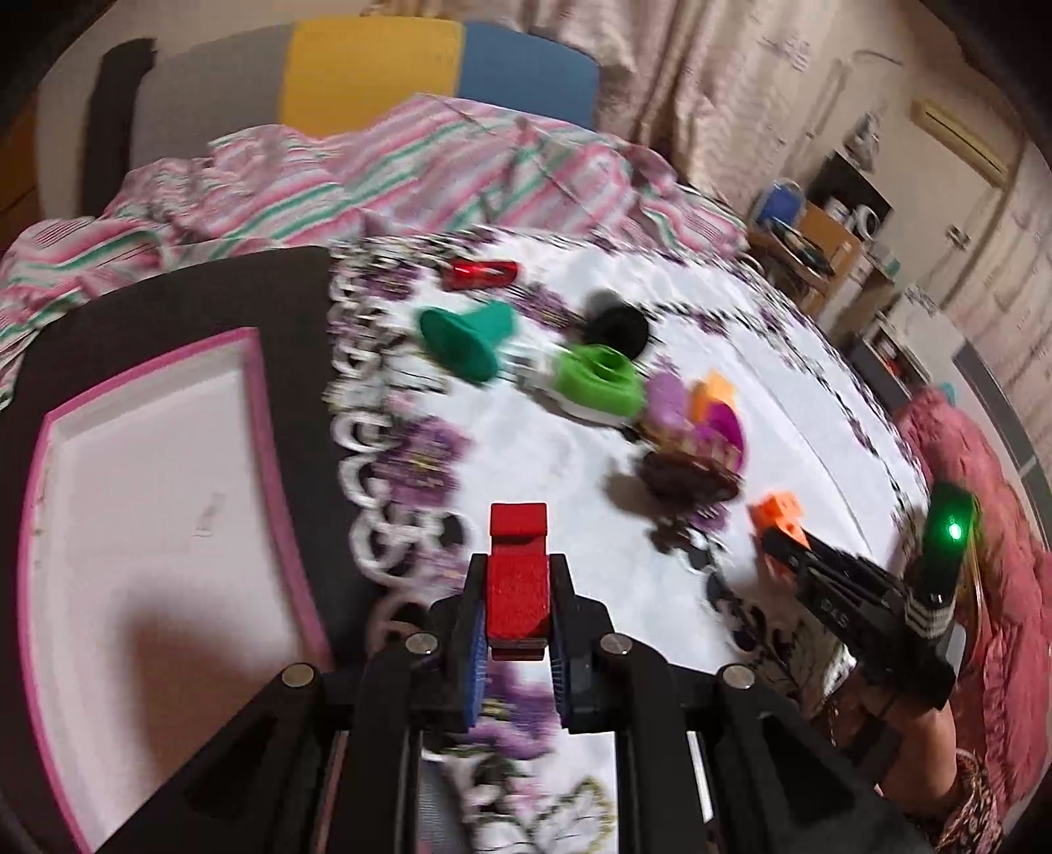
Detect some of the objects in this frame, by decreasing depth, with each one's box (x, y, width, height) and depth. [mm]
- striped blanket: [0, 95, 745, 313], 517 mm
- red plastic lighter: [442, 259, 78, 32], 320 mm
- black round object: [583, 303, 67, 58], 301 mm
- green plastic toy: [548, 345, 96, 81], 252 mm
- green plastic toy: [419, 301, 96, 83], 249 mm
- floral tablecloth: [327, 229, 600, 625], 224 mm

